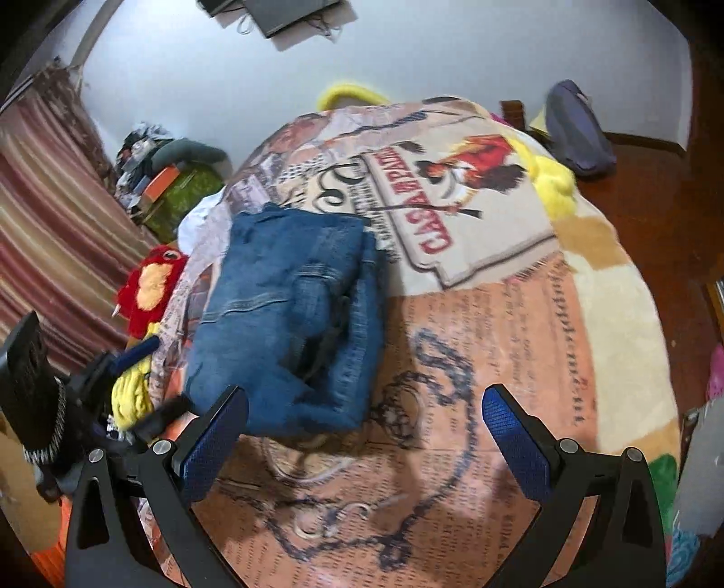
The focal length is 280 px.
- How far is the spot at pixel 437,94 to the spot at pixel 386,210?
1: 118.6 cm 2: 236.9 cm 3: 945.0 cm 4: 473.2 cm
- 1
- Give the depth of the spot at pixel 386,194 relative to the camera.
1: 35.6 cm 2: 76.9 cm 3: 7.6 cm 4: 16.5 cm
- 1
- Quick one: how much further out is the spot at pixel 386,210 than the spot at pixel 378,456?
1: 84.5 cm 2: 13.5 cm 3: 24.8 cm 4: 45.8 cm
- 2
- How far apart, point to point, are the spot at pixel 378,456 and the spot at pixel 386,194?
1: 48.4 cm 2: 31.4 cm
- 2
